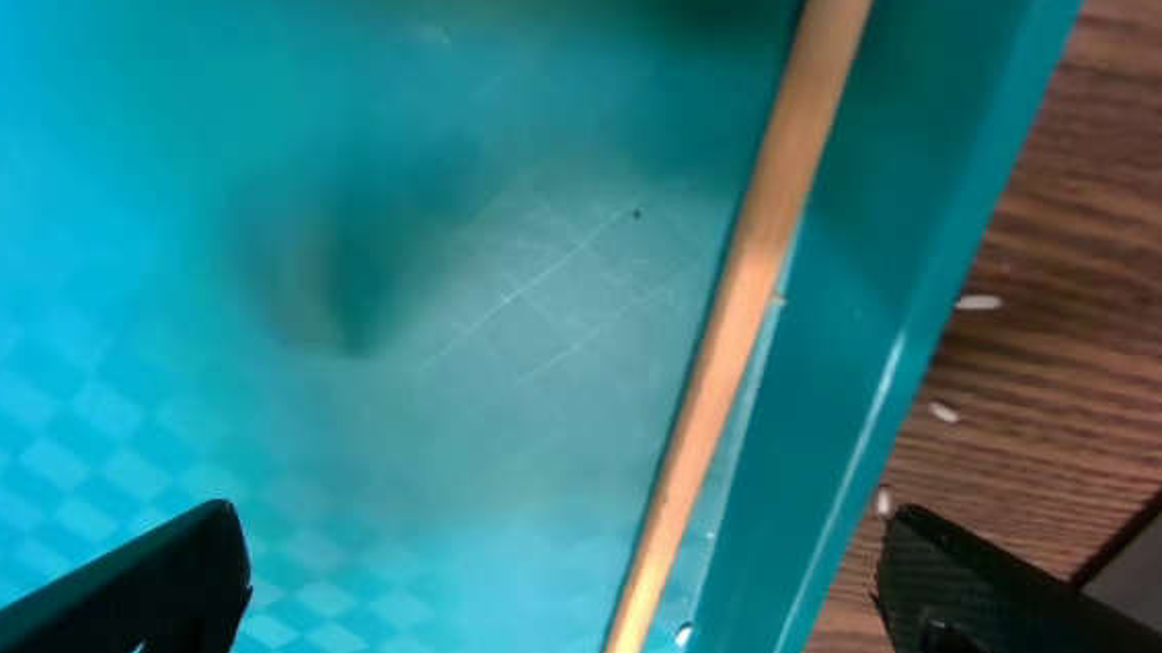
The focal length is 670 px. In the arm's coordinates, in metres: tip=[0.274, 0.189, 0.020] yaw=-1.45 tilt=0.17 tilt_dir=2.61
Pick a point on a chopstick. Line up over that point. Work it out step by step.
Chopstick: at (752, 278)
Spot straight below the gripper: (575, 419)
Error right in the picture ~ 0.025 m
Error up in the picture ~ 0.031 m
Picture right, in the arm's axes = (cos(yaw), sin(yaw)) = (cos(-1.45), sin(-1.45)) = (0.121, -0.993)
Picture up, in the arm's axes = (-sin(yaw), cos(yaw)) = (0.993, 0.121)
Move = error right * picture right + error up * picture up = 0.025 * (0.121, -0.993) + 0.031 * (0.993, 0.121) = (0.034, -0.021) m
New position = tip + move = (0.274, 0.189) + (0.034, -0.021) = (0.308, 0.168) m
Distance to move = sqrt(0.034**2 + (-0.021)**2) = 0.040 m
Lined up before the move (within 0.02 m)? 0.040 >= 0.02, so no
